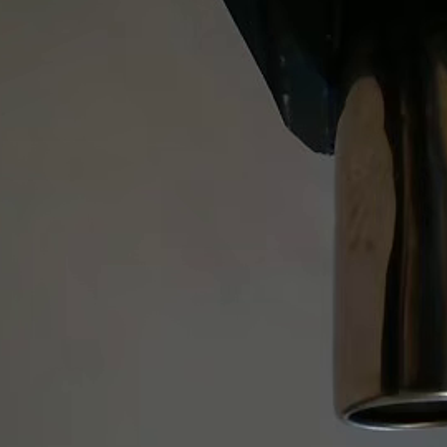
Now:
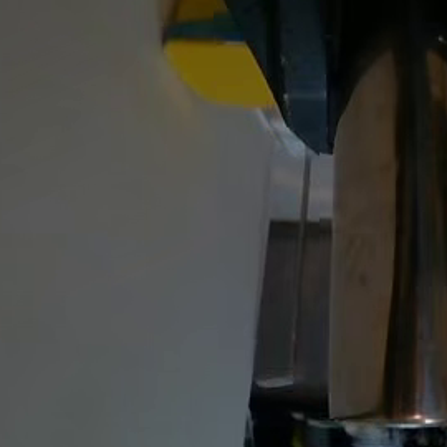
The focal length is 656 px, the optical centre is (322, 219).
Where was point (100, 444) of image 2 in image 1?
out of view
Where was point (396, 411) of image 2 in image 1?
on the gripper
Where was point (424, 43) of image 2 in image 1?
on the gripper
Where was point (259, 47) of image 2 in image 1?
on the gripper
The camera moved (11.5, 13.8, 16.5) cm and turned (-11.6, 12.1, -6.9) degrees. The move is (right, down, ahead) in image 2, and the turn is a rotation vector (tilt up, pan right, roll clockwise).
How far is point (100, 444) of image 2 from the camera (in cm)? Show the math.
Match in image 1: out of view, so can't triangulate
Estimated depth: about 84.1 cm
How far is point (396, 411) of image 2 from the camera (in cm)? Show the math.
Match in image 1: it moves with the camera, so can't triangulate
Estimated depth: about 6.7 cm
